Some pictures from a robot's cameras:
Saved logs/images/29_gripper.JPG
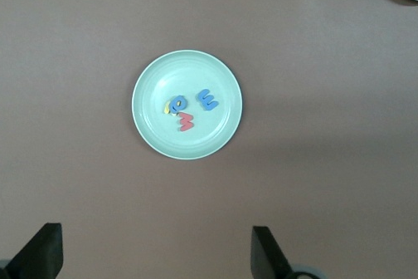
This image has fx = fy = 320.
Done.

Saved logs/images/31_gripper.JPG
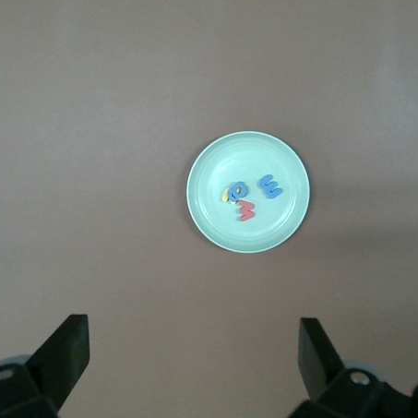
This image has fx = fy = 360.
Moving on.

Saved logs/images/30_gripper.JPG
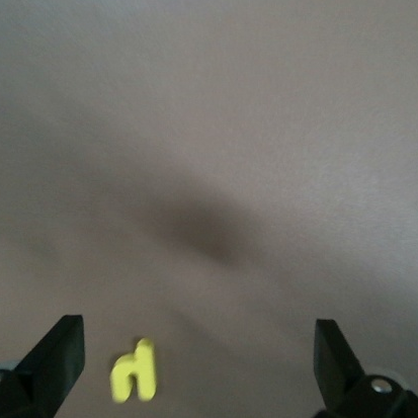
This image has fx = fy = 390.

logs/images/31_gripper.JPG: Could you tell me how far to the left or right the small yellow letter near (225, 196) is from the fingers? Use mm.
24 millimetres right.
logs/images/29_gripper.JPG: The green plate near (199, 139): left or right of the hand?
Right.
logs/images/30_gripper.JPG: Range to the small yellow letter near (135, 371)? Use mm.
220 millimetres.
